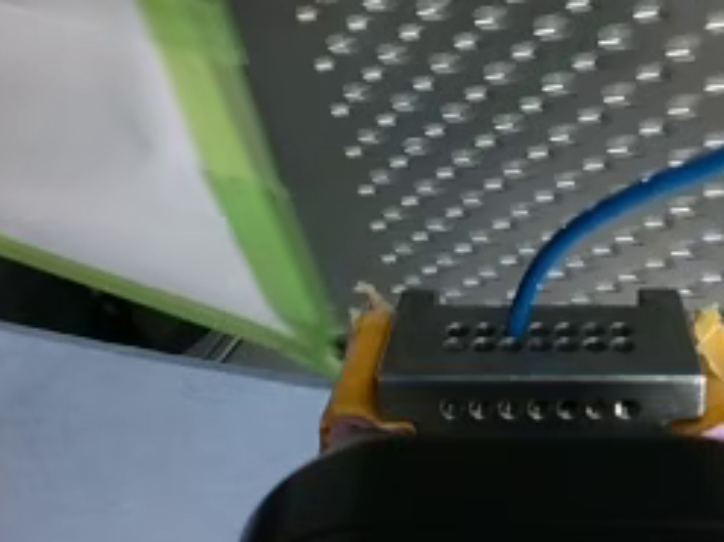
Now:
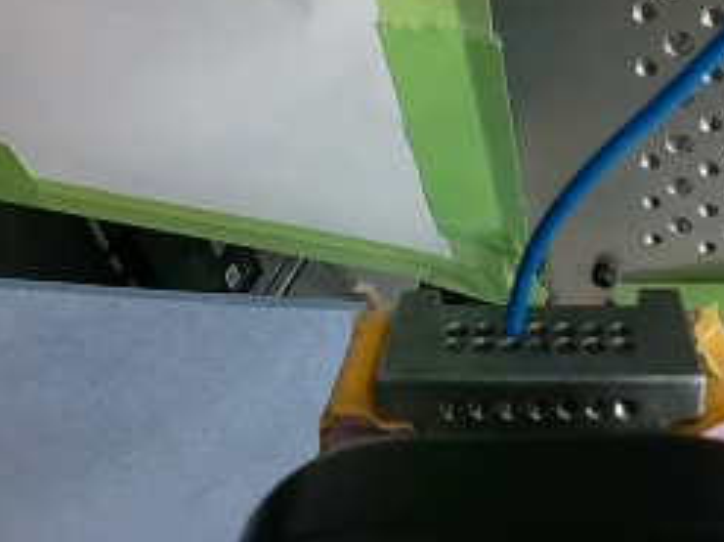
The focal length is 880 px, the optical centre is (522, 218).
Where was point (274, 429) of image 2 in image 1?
[159, 457]
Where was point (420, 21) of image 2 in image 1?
[231, 173]
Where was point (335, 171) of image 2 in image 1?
[196, 262]
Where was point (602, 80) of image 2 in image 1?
[358, 231]
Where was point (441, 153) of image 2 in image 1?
[264, 262]
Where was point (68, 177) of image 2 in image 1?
[14, 234]
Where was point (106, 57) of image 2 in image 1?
[33, 156]
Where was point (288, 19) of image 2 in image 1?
[147, 155]
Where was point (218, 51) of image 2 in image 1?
[105, 167]
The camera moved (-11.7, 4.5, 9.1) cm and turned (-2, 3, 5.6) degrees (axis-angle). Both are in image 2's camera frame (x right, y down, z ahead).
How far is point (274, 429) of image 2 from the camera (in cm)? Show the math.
Match in image 1: (159, 457)
Lens distortion: small
Without the rotation = (159, 457) rotated by (2, -3, -5.6) degrees = (132, 466)
Disparity in x = 132 - 274 = -142 px
Pixels from centre = 132 - 522 = -390 px
Depth = (focal length * move right - pixels from centre * move ahead) / disparity = (880 * (-11.7) - (-390) * 9.1) / (-142) = (-10296 - (-3549)) / (-142) = -6747 / (-142) = 47.5 cm
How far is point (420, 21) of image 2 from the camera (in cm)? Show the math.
Match in image 1: (231, 173)
Lens distortion: small
Without the rotation = (231, 173) rotated by (2, -3, -5.6) degrees = (174, 173)
Disparity in x = 174 - 420 = -246 px
Pixels from centre = 174 - 522 = -348 px
Depth = (focal length * move right - pixels from centre * move ahead) / disparity = (880 * (-11.7) - (-348) * 9.1) / (-246) = (-10296 - (-3166.8)) / (-246) = -7129.2 / (-246) = 29.0 cm
